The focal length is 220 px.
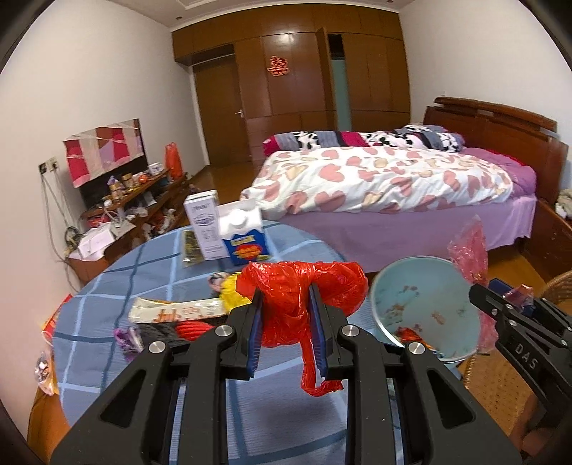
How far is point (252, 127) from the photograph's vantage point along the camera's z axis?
10.051ft

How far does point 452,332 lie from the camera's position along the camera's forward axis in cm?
31.2

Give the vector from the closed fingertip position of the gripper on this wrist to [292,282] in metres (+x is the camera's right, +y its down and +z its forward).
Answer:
(0.004, -0.011, -0.020)

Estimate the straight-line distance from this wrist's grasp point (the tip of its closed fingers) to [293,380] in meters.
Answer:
0.142

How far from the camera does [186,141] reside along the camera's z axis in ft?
10.078

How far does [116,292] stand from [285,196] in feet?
2.112

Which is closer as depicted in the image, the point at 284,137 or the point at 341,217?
the point at 341,217

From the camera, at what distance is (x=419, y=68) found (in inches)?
84.48

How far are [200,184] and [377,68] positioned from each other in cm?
334.6

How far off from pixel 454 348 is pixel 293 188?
0.735m

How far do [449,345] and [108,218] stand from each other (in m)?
1.749

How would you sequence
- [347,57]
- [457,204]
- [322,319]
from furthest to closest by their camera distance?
[347,57] > [457,204] > [322,319]

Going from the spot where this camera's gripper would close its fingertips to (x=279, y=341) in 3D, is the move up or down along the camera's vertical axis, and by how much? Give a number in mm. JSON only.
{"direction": "down", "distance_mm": 21}

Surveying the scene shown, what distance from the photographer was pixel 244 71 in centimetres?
255.2

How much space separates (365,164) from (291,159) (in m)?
0.533

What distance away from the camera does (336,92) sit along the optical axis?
2835 mm

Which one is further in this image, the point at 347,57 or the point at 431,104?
the point at 347,57

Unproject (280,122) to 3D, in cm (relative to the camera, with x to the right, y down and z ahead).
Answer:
(-8.8, -168.6, 300.9)

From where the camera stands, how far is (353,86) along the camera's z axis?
2.714 meters

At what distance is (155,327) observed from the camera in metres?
0.246

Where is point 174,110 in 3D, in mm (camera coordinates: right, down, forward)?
(-1652, -1838, 2569)

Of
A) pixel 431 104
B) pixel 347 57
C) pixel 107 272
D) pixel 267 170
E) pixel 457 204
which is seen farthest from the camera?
pixel 347 57

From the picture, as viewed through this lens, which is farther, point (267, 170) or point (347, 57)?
point (347, 57)

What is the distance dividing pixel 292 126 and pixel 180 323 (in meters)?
3.292

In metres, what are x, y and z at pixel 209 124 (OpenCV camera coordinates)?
(-1.386, -1.995, 3.467)

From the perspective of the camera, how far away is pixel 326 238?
2.852ft

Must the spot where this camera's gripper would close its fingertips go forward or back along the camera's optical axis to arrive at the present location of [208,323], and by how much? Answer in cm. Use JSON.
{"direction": "forward", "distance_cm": 14.4}
